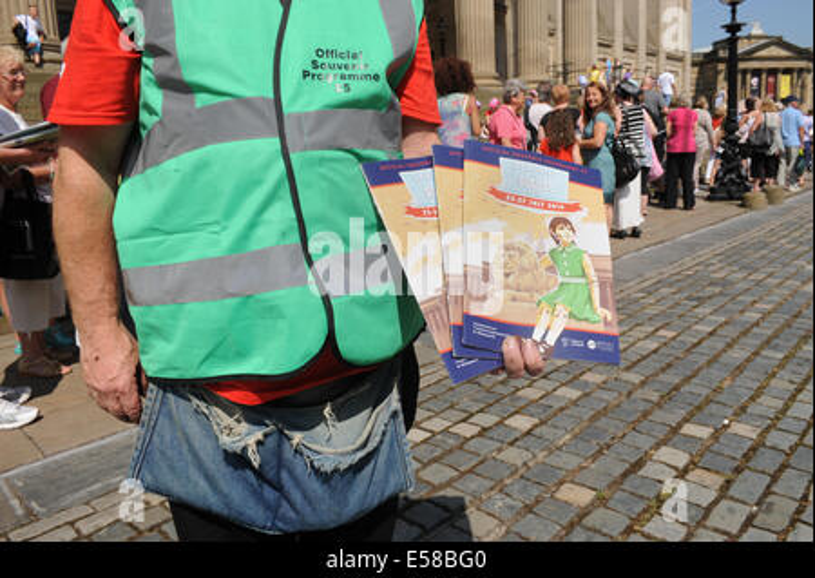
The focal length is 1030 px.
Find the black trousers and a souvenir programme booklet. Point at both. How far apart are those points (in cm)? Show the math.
Black trousers: pixel (239, 533), depth ~ 145.7 cm
Souvenir programme booklet: pixel (421, 249), depth ~ 135.3 cm
Offset in the image plane ~ 47.5 cm
Depth offset = 145.7 - 135.3 = 10.4 cm
Distance = sqrt(offset in the image plane**2 + depth offset**2) = sqrt(47.5**2 + 10.4**2) = 48.6 cm
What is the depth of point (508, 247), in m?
1.400
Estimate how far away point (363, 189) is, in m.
1.370
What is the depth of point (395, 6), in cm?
139.6
